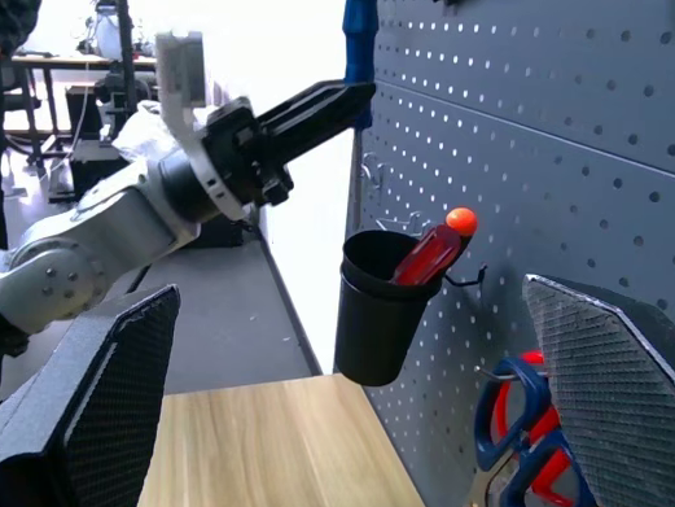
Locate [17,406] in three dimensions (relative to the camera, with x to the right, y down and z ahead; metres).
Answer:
(-0.041, 0.019, 0.062)

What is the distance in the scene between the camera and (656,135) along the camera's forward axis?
0.851 feet

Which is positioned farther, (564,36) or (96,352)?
(564,36)

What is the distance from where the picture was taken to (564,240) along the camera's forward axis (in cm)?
32.4

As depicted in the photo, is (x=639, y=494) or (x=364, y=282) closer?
(x=639, y=494)

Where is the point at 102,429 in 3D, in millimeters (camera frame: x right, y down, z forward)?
(-32, 24, 66)

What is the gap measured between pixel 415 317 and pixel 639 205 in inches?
7.60

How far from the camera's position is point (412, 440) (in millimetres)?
571

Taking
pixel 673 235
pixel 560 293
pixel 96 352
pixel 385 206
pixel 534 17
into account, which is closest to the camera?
pixel 96 352

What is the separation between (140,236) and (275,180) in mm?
88

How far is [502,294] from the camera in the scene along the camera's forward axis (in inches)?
15.18

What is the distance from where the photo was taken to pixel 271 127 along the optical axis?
0.999 feet

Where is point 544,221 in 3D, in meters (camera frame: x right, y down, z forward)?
(0.133, -0.021, 0.339)

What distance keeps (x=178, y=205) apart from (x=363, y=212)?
1.296ft

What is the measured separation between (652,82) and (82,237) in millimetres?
314

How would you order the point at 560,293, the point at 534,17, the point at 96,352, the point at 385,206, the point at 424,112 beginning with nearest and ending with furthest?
1. the point at 96,352
2. the point at 560,293
3. the point at 534,17
4. the point at 424,112
5. the point at 385,206

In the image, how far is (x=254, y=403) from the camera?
0.642 metres

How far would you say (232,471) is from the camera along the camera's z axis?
21.25 inches

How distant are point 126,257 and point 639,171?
0.944 feet

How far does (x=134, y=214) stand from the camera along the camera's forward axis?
0.298 meters

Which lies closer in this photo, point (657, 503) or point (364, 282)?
point (657, 503)

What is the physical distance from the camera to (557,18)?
312mm

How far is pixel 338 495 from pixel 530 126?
1.305 feet
